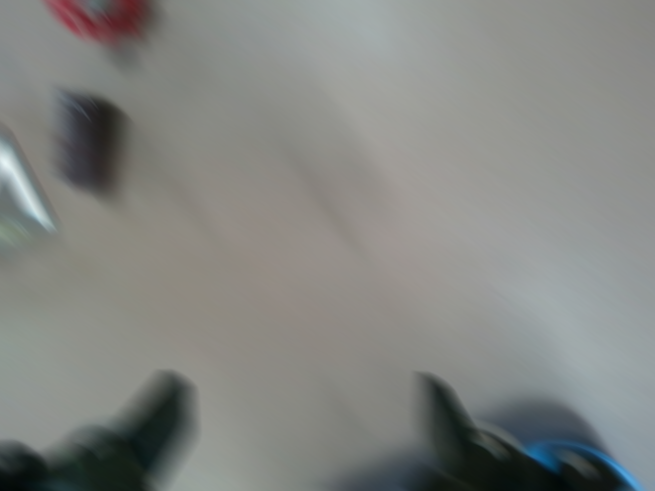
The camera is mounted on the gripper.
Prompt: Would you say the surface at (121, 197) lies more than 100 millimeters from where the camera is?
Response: Yes

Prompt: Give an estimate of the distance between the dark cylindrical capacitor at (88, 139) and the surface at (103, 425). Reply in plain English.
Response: Around 241 millimeters, point to point.

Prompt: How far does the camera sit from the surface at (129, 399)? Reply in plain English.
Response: It's 330 millimeters away.

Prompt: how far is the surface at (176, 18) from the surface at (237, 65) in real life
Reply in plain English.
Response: I'd say 51 millimeters.

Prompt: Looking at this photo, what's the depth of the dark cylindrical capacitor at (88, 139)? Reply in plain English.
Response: 265 millimeters from the camera.

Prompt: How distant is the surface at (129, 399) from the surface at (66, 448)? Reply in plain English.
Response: Somewhere around 92 millimeters.

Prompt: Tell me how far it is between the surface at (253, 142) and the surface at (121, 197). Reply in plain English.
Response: Around 112 millimeters, point to point.

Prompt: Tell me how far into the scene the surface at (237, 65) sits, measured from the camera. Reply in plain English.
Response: It's about 255 millimeters away.

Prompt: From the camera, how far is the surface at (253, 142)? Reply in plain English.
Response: It's roughly 264 millimeters from the lens.

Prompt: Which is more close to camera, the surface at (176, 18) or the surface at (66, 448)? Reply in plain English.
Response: Going with the surface at (176, 18).

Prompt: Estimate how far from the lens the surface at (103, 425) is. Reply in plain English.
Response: About 341 millimeters from the camera.

